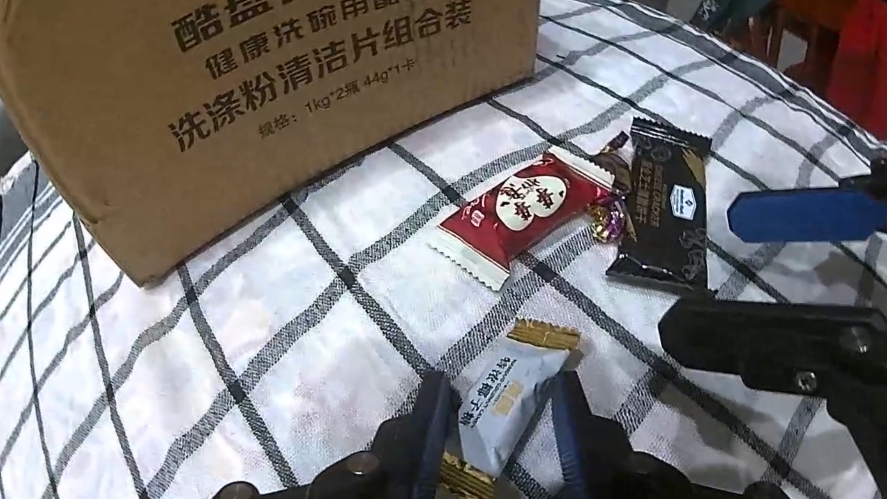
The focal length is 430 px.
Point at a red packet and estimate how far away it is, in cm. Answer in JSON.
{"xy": [537, 199], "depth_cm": 14.7}
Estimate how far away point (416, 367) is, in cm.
13.3
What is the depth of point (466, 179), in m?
0.182
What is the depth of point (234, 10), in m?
0.101
